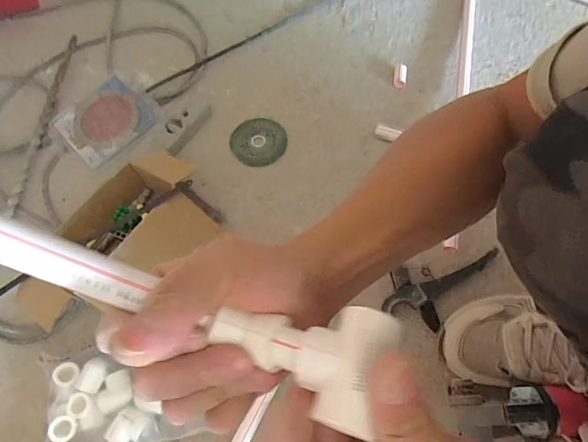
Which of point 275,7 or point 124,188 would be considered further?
point 275,7

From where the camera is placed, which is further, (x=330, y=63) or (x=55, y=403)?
(x=330, y=63)

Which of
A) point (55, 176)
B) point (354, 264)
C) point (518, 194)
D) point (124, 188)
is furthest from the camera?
point (55, 176)

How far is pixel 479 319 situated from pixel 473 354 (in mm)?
45

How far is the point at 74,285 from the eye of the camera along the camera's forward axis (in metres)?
0.183

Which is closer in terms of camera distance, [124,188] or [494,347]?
[494,347]

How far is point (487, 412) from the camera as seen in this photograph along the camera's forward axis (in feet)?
1.370

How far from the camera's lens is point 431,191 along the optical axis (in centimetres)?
28.0

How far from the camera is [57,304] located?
0.549 m

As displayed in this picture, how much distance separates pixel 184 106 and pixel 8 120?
0.993 feet

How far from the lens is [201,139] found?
25.78 inches

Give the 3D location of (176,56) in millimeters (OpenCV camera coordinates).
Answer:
(-222, -310, 744)

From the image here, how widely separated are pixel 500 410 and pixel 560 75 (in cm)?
34.0

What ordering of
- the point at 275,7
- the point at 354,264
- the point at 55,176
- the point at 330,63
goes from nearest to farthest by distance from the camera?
the point at 354,264 < the point at 55,176 < the point at 330,63 < the point at 275,7

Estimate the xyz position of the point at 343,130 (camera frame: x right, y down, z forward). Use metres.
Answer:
(0.083, -0.152, 0.661)

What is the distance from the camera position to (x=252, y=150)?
2.134 feet

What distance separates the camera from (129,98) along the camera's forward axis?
0.659 meters

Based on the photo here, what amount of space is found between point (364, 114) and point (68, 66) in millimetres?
533

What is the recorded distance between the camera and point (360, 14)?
768 mm

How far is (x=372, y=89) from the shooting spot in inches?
27.57

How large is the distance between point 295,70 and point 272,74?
43mm

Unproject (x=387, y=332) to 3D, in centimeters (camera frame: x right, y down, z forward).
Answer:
(4.4, 5.2, 18.3)

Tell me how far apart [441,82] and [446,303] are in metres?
0.436
